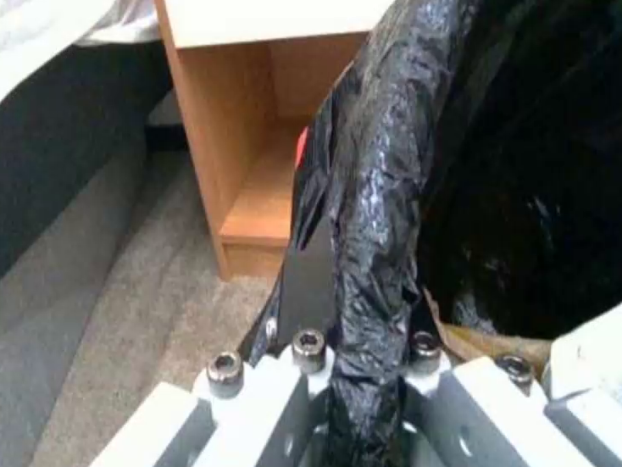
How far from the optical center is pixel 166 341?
1.845 feet

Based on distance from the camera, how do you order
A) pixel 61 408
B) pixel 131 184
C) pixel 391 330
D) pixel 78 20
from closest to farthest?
pixel 391 330 → pixel 78 20 → pixel 61 408 → pixel 131 184

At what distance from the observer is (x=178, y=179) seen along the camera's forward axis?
0.837 metres

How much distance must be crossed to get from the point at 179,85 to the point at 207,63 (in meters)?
0.056

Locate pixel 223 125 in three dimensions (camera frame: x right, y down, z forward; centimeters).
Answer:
(-12.3, -11.4, 58.3)

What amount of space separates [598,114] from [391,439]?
0.173 m

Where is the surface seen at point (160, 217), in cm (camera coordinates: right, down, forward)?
(-27.8, -2.2, 76.1)

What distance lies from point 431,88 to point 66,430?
21.49 inches

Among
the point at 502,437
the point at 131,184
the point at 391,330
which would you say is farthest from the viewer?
the point at 131,184

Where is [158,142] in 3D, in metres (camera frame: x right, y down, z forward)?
(-0.339, -0.151, 0.914)

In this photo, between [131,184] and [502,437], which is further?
[131,184]

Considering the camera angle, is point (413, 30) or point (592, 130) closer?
point (413, 30)

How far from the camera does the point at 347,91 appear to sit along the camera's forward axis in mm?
136

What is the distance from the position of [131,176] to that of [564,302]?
748mm

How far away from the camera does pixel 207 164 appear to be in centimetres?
54.9

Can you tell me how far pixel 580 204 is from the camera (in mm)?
212

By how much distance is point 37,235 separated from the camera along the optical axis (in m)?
0.425

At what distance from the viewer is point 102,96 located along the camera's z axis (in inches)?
19.17

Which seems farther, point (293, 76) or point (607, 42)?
point (293, 76)

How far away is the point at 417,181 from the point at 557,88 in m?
0.134

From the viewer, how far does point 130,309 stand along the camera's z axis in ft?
2.006

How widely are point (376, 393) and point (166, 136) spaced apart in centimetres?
90.7

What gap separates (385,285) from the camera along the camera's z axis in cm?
9.0
